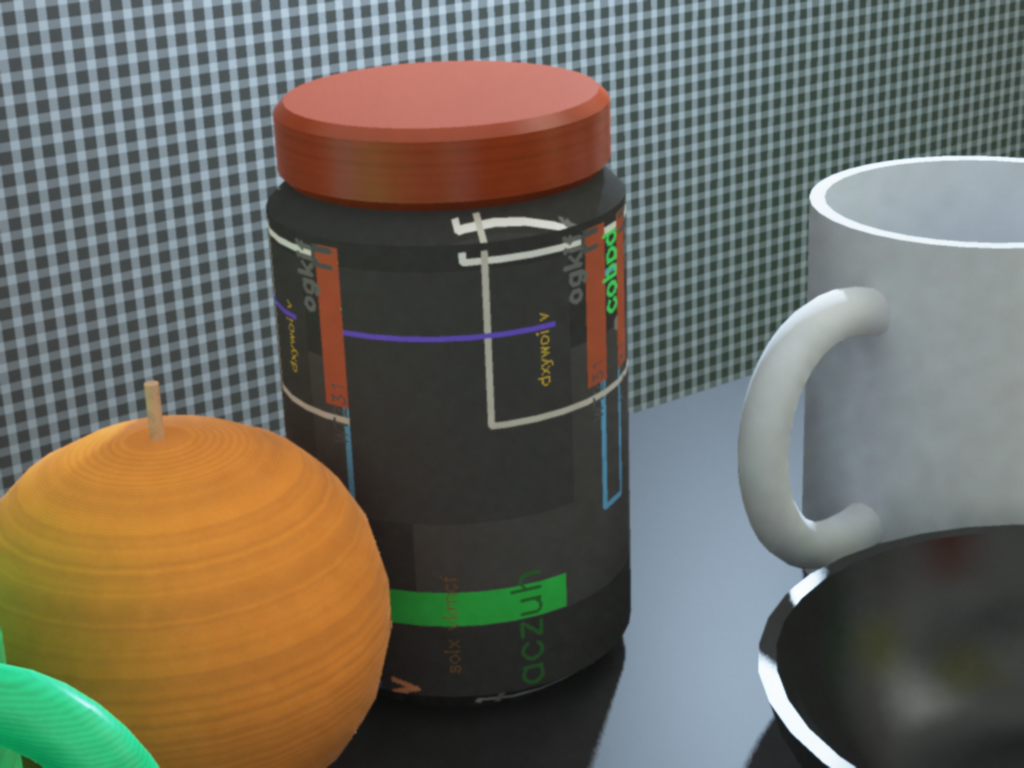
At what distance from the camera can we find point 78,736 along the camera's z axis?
220mm

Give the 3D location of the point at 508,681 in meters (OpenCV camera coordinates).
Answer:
(-0.001, 0.058, 0.353)

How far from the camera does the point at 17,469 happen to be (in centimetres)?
72.7

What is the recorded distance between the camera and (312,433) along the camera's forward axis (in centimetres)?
34.6

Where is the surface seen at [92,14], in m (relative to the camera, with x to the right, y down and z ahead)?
(-0.161, -0.141, 0.693)

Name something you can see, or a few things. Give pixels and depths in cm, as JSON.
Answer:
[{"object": "mug", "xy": [900, 366], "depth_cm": 36.5}]

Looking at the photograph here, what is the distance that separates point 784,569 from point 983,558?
0.066 meters

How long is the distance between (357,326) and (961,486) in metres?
0.129

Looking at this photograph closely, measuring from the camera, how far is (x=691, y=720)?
0.353 m

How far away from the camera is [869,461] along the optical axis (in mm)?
377

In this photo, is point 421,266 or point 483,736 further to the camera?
point 483,736

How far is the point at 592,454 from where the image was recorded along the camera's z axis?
0.347 metres

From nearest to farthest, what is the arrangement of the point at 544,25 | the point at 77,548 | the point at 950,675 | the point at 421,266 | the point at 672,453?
the point at 77,548
the point at 421,266
the point at 950,675
the point at 672,453
the point at 544,25

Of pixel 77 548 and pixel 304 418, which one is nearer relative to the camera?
pixel 77 548

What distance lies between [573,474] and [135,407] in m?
0.440

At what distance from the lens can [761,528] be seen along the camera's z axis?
1.175 ft

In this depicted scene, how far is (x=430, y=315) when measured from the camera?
32.4 cm

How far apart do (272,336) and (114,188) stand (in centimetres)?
10.1
